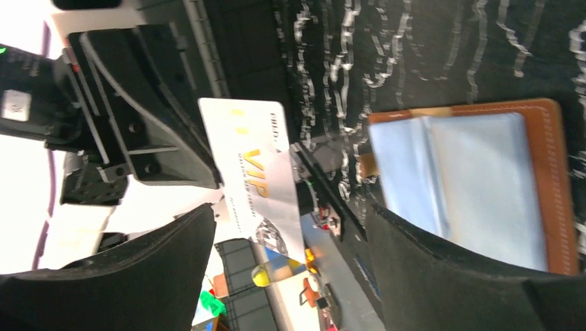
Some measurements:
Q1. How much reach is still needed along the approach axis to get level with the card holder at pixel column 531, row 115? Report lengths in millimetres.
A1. ~21 millimetres.

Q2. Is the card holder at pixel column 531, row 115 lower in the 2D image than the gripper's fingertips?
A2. No.

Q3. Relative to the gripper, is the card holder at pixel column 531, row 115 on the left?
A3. No.

